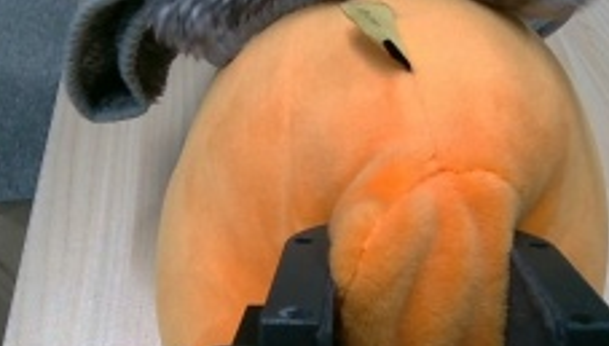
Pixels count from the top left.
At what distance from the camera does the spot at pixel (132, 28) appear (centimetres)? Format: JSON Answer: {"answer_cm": 16.2}
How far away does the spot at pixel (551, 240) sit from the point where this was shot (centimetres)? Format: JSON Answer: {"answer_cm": 9.8}
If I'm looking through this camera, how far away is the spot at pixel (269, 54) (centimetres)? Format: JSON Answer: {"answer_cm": 10.6}
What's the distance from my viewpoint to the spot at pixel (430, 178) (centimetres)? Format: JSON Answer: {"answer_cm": 8.3}
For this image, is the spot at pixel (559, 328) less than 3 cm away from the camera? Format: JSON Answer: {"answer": false}
